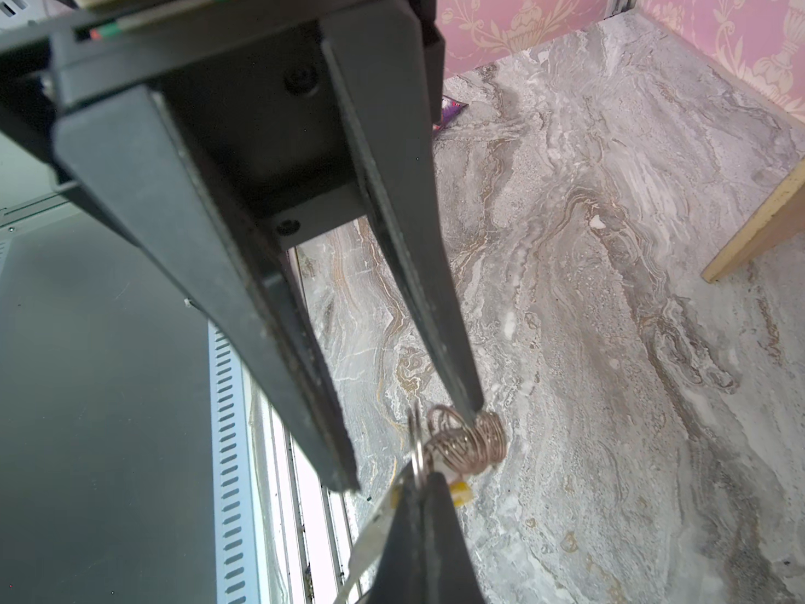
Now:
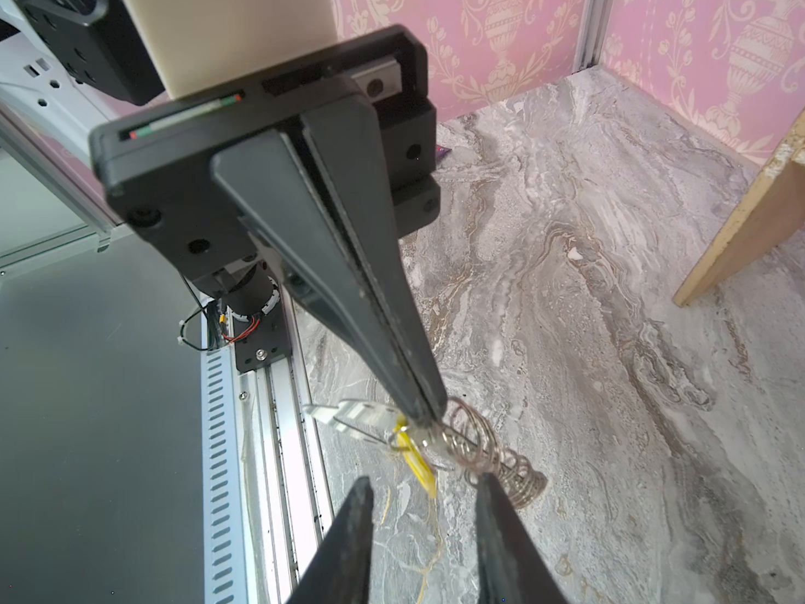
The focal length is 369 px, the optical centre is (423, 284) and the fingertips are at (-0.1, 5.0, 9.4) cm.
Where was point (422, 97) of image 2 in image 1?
[429, 23]
